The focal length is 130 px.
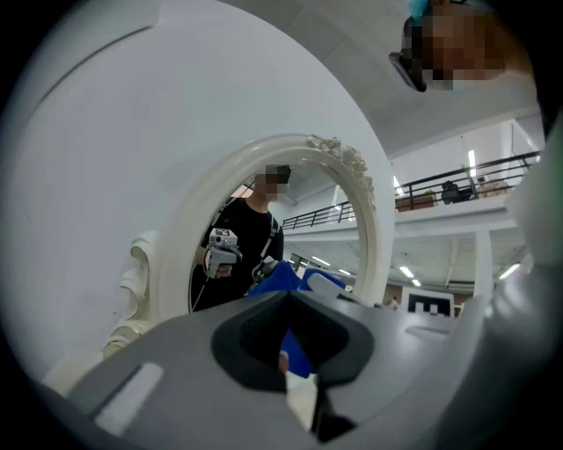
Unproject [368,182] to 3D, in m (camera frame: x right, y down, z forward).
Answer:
(0.251, -0.132, 0.355)

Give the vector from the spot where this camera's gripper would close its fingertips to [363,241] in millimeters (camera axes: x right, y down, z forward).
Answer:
(252, -2, 293)

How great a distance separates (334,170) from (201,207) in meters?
0.339

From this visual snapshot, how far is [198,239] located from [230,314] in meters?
0.146

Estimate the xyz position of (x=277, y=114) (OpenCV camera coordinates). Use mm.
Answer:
(-18, -262, 259)

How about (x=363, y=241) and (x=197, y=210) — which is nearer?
(x=197, y=210)

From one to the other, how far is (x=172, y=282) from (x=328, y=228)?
3836mm

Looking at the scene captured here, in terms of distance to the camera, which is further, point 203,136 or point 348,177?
point 348,177

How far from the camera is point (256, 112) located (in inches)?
9.20

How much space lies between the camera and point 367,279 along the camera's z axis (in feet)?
1.203

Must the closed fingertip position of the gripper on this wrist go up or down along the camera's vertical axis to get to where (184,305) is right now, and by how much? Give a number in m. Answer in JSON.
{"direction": "down", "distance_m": 0.063}

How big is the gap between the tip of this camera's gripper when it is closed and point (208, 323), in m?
0.074

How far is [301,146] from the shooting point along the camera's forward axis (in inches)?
10.17

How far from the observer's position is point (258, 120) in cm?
23.3

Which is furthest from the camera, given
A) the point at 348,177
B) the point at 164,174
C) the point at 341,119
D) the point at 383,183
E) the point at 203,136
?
the point at 383,183

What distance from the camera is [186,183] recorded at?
0.546ft

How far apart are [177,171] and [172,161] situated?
0.021 m

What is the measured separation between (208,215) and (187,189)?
0.050m

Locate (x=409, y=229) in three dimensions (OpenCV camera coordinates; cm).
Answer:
(223.9, 7.2, 188.1)

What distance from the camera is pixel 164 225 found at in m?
0.144

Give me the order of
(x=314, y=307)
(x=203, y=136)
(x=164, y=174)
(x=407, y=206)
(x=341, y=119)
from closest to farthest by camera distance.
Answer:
1. (x=314, y=307)
2. (x=164, y=174)
3. (x=203, y=136)
4. (x=341, y=119)
5. (x=407, y=206)

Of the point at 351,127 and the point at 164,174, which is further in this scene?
the point at 351,127

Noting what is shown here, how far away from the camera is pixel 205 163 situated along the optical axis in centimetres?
18.0

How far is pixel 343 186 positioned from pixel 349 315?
397 mm

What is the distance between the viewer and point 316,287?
0.173m

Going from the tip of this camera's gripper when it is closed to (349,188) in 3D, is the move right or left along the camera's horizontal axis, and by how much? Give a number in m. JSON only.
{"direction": "right", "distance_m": 0.192}

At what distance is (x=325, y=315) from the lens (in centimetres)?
6.7
